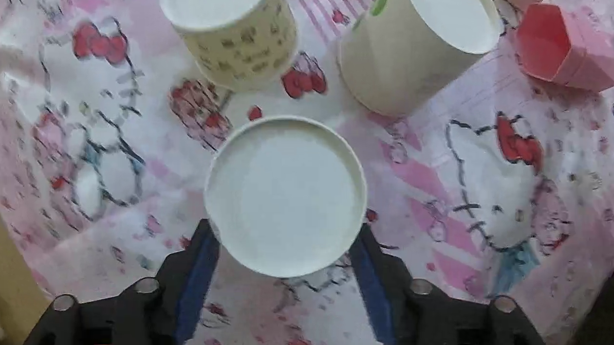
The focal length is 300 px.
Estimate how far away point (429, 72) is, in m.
0.12
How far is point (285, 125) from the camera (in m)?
0.09
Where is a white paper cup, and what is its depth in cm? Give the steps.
Position in the image: (285, 184)
Endpoints: (204, 196), (366, 196)
Apparent size = 366 - 204 = 162 px
Physical size ≈ 5.0 cm
Distance = focal length × physical size / apparent size = 300 × 5.0 / 162 = 9.3 cm
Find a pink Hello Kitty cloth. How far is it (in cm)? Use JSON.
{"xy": [514, 186], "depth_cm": 15.9}
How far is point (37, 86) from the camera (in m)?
0.16
